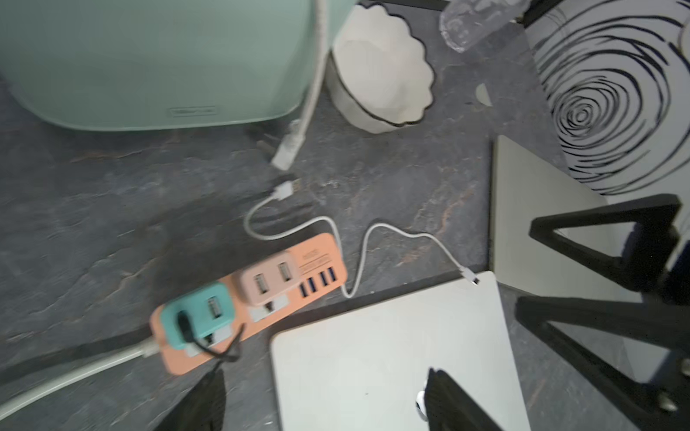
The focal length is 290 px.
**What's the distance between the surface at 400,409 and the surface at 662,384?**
Somewhere around 0.208 meters.

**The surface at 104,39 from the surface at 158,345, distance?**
Around 0.178 meters, point to point.

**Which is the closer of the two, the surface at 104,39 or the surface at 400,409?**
The closer one is the surface at 104,39.

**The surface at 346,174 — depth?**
It's roughly 0.335 meters from the lens.

